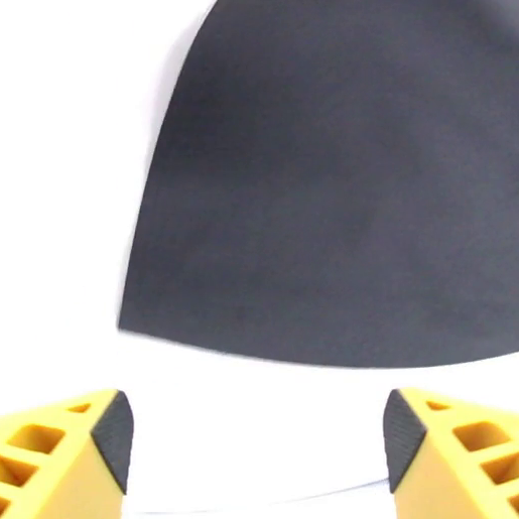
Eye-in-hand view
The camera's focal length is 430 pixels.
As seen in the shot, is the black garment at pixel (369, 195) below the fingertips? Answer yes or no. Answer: no
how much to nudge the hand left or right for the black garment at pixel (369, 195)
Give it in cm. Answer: right by 7.5 centimetres
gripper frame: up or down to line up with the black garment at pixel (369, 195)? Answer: down
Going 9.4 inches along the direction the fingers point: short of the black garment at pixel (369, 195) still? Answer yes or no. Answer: no
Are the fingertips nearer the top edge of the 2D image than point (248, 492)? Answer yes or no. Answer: yes
